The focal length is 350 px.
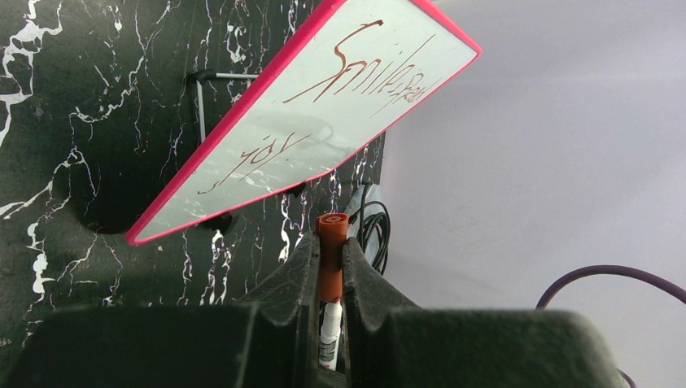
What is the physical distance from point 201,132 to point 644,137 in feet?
2.62

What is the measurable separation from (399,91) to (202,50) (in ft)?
0.67

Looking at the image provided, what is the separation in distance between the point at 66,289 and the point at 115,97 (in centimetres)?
15.7

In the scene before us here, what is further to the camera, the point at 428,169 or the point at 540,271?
the point at 428,169

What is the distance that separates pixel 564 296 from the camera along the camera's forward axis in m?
0.71

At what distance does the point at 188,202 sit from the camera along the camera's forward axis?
27.0 centimetres

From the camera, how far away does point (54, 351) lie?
0.03m

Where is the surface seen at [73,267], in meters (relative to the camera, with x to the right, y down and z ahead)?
(-0.210, 0.057, 0.266)

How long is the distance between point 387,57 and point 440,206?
636 millimetres

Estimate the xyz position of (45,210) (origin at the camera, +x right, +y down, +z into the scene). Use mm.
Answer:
(-215, 12, 246)

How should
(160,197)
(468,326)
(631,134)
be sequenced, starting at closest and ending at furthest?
1. (468,326)
2. (160,197)
3. (631,134)

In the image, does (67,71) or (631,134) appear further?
(631,134)

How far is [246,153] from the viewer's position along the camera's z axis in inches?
9.83

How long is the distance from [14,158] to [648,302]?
0.93 m

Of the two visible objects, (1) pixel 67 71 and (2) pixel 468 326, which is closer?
(2) pixel 468 326

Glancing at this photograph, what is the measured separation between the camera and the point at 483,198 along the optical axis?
797 mm

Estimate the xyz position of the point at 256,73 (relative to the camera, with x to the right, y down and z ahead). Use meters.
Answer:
(-0.107, -0.149, 0.434)

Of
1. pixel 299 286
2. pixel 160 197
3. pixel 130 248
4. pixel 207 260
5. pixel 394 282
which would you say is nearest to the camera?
pixel 299 286

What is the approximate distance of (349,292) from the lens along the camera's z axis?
0.279 ft

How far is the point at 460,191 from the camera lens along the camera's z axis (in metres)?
0.82

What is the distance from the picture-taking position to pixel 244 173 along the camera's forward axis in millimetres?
290

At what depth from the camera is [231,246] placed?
42.4 cm

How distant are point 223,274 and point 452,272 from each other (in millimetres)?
565
